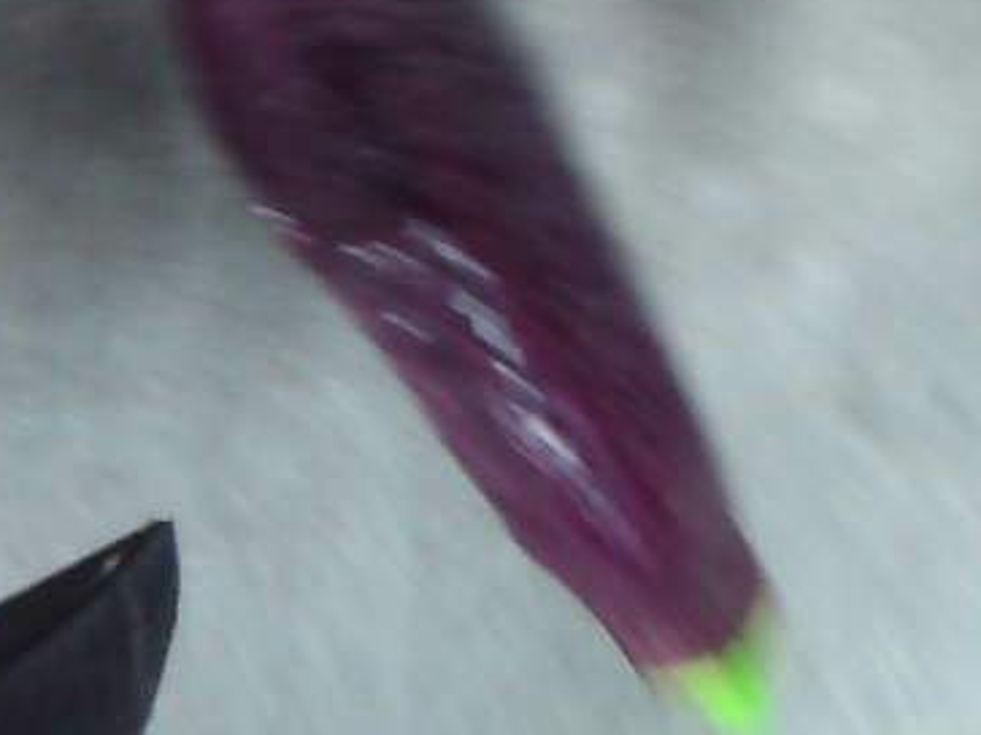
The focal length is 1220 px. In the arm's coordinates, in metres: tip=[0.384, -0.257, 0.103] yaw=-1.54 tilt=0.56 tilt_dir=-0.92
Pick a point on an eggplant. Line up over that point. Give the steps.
Eggplant: pixel (474, 293)
Going straight down, the gripper lands at: (360, 445)
Error right in the picture ≈ 0.007 m
Error up in the picture ≈ 0.027 m
Picture right, in the arm's axes = (cos(yaw), sin(yaw)) = (cos(-1.54), sin(-1.54)) = (0.031, -1.000)
Picture up, in the arm's axes = (-sin(yaw), cos(yaw)) = (1.000, 0.031)
Move = error right · picture right + error up · picture up = 0.007 · (0.031, -1.000) + 0.027 · (1.000, 0.031) = (0.027, -0.006) m
Goal = tip + move = (0.384, -0.257) + (0.027, -0.006) = (0.411, -0.263) m
Distance to move = √(0.027² + (-0.006)²) = 0.028 m
Lined up before the move (within 0.02 m)? 0.028 ≥ 0.02, so no
